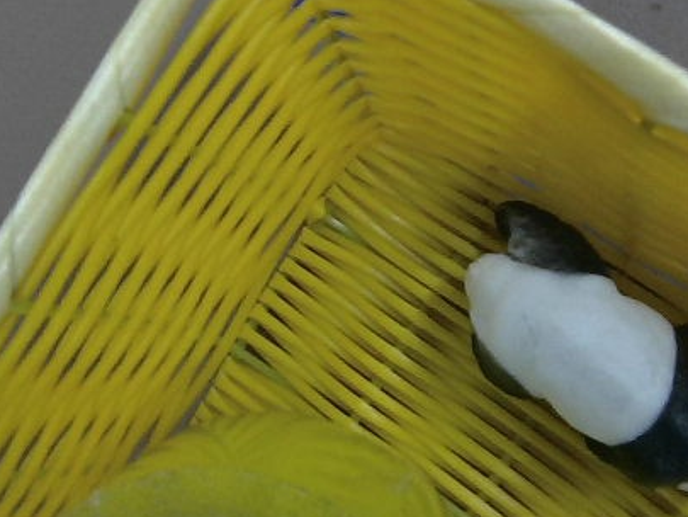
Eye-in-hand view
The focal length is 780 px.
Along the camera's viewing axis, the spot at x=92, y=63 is 227 millimetres out.
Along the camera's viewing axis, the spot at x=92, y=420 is 196 millimetres out.
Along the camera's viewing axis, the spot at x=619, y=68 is 133 millimetres out.
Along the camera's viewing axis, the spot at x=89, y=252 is 170 millimetres out.
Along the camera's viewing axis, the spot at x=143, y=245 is 178 millimetres out.
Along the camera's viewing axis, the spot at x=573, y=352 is 154 millimetres out.
